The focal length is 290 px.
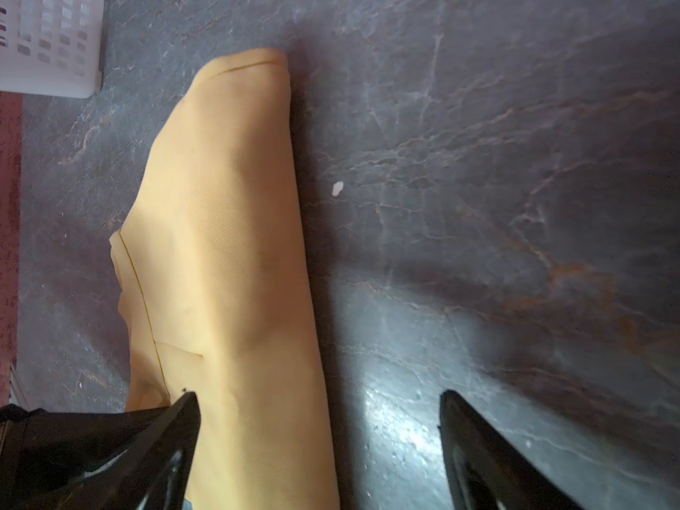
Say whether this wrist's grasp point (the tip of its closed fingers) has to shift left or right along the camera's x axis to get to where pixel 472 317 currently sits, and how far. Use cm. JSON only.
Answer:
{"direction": "right", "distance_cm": 5.9}

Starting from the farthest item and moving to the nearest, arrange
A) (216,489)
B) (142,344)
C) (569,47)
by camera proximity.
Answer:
1. (142,344)
2. (216,489)
3. (569,47)

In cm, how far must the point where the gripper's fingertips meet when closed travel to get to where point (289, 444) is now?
5.6

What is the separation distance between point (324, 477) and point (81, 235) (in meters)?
0.38

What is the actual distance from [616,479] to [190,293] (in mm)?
183

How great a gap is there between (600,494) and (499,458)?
0.194ft

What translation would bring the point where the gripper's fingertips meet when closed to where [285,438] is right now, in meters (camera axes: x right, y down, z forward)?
(-0.018, 0.032, 0.040)

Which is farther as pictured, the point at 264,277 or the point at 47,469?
the point at 47,469

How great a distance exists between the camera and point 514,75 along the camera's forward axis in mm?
107

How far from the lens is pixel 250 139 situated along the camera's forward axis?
130 mm

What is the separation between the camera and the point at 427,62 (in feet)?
0.40

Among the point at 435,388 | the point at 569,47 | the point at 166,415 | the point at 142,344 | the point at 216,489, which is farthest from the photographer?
the point at 142,344

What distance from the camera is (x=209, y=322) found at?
0.442 ft

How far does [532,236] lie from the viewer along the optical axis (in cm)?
10.7

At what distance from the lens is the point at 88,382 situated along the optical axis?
324 mm

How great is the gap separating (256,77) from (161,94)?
142 millimetres

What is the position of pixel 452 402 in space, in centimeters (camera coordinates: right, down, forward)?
(3.4, 4.3, 9.3)

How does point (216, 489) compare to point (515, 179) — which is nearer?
point (515, 179)

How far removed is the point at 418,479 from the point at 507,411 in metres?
0.05

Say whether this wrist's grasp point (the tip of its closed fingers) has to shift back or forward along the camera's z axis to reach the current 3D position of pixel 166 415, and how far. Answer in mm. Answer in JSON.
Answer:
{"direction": "back", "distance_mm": 18}

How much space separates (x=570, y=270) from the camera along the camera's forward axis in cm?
10.2

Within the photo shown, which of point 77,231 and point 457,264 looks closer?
point 457,264

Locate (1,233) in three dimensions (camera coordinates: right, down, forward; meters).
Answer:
(-0.653, -0.037, 0.491)

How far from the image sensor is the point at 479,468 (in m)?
0.08

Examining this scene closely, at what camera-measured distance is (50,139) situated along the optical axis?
370 millimetres

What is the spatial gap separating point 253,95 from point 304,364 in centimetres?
12.4

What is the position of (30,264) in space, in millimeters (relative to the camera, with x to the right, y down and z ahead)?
(-534, 16, 445)
